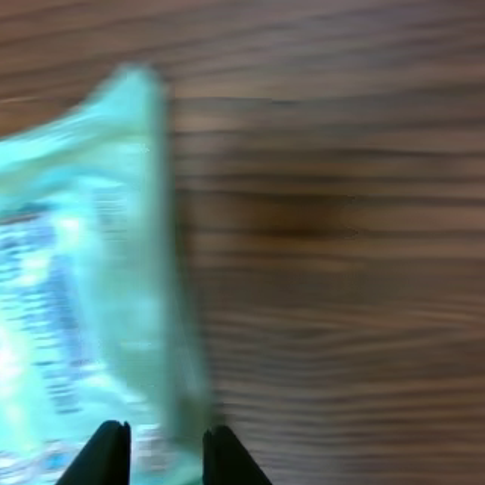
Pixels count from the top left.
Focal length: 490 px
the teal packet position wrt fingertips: Left: 37 mm, then up: 29 mm, then forward: 59 mm
